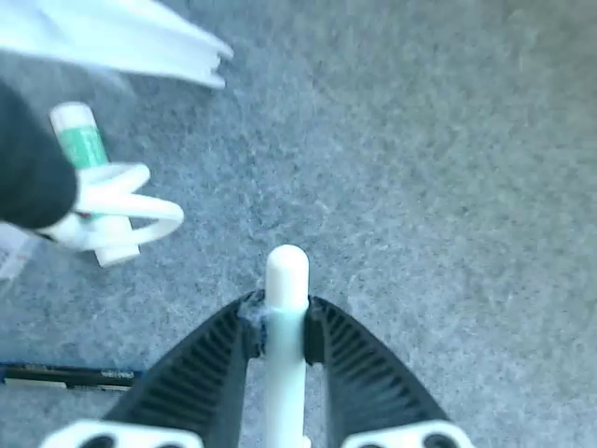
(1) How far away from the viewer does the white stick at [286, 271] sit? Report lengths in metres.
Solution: I'd estimate 0.121m.
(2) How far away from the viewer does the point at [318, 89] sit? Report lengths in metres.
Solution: I'd estimate 0.253m.
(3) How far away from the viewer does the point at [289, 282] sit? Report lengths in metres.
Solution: I'd estimate 0.122m.
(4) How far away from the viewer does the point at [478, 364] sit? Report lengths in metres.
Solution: I'd estimate 0.250m.
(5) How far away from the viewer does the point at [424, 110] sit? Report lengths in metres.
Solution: I'd estimate 0.263m.
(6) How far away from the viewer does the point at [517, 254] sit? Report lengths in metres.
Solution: I'd estimate 0.264m.
